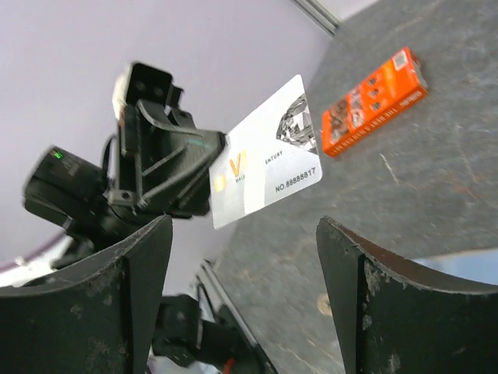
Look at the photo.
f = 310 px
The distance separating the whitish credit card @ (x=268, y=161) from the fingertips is 3.3 cm.
